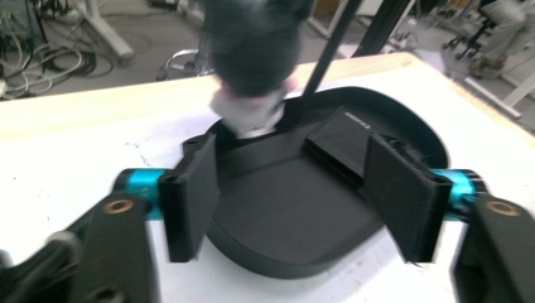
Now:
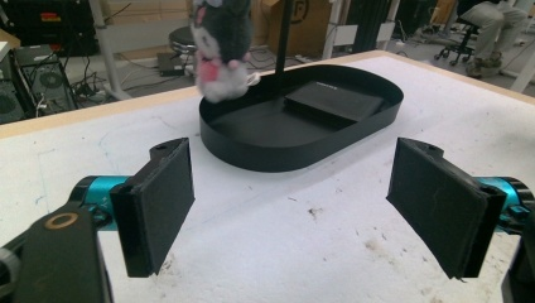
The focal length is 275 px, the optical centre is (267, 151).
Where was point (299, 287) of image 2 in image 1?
out of view
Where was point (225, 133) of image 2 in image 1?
[224, 191]
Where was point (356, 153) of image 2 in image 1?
[385, 246]
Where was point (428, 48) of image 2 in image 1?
[438, 33]
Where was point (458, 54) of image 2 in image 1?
[466, 48]
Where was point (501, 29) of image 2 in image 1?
[516, 31]
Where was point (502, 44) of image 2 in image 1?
[512, 47]
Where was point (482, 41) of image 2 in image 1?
[495, 40]
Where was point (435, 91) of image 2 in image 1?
[471, 140]
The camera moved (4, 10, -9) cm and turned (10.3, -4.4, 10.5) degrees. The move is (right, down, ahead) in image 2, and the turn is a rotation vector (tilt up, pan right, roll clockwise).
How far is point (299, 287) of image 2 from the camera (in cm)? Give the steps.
In image 1: out of view, so can't triangulate
Depth by eye ~ 17.7 cm
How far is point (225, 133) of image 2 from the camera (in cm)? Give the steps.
In image 1: (224, 191)
Lens distortion: small
With the camera's turn undone = (224, 191) rotated by (-10.3, 4.4, -10.5) degrees = (257, 248)
Disparity in y = 248 - 133 = 115 px
Pixels from centre = 248 - 151 = 97 px
Depth = (focal length * move down - pixels from centre * move ahead) / disparity = (275 * 10 - 97 * (-9)) / 115 = (2750 - (-873)) / 115 = 3623 / 115 = 31.5 cm
